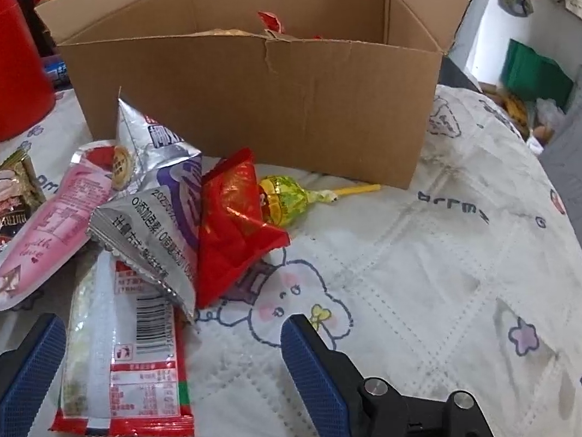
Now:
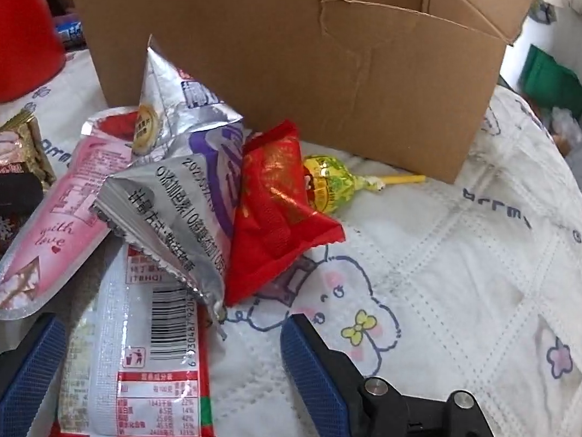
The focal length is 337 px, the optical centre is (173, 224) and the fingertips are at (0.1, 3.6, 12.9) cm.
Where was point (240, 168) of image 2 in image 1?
[199, 194]
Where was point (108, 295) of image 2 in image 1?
[100, 303]
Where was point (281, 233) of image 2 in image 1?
[238, 244]
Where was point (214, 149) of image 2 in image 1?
[176, 181]
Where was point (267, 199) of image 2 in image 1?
[224, 217]
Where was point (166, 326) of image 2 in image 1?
[149, 326]
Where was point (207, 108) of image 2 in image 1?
[170, 147]
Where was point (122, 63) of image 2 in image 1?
[104, 102]
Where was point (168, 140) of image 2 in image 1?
[141, 176]
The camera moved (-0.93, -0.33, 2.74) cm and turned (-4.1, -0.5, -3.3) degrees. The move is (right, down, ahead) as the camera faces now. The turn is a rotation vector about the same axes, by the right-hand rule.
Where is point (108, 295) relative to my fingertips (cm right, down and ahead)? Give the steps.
Match in image 1: (100, 303)
Lens distortion: small
Without the rotation = (100, 303) rotated by (4.1, 0.5, 3.3) degrees = (100, 274)
Disparity in y = 274 - 295 = -21 px
Pixels from centre = 274 - 224 = 50 px
Depth = (focal length · move down - pixels from centre · move ahead) / disparity = (337 · (-0.33) - 50 · 2.74) / (-21) = (-111.21 - 137) / (-21) = -248.21 / (-21) = 11.8 cm
Right of the camera = (x - centre x) · depth / focal length = (108 - 173) · 11.8 / 337 = -2.3 cm
Down from the camera = (y - centre y) · depth / focal length = (295 - 224) · 11.8 / 337 = 2.5 cm
From the fingertips = (right, down, depth) - fingertips = (-2.3, 2.5, 11.8) - (0.1, 3.6, 12.9) = (-2.4, -1.1, -1.1) cm
Between the fingers? maybe
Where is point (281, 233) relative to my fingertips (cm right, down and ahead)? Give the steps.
Match in image 1: (238, 244)
Lens distortion: small
Without the rotation = (238, 244) rotated by (4.1, 0.5, 3.3) degrees = (240, 224)
Disparity in x = 240 - 281 = -41 px
Pixels from centre = 240 - 173 = 67 px
Depth = (focal length · move right - pixels from centre · move ahead) / disparity = (337 · (-0.93) - 67 · 2.74) / (-41) = (-313.41 - 183.58) / (-41) = -496.99 / (-41) = 12.1 cm
Right of the camera = (x - centre x) · depth / focal length = (281 - 173) · 12.1 / 337 = 3.9 cm
Down from the camera = (y - centre y) · depth / focal length = (233 - 224) · 12.1 / 337 = 0.3 cm
From the fingertips = (right, down, depth) - fingertips = (3.9, 0.3, 12.1) - (0.1, 3.6, 12.9) = (3.8, -3.3, -0.8) cm
Between the fingers? no
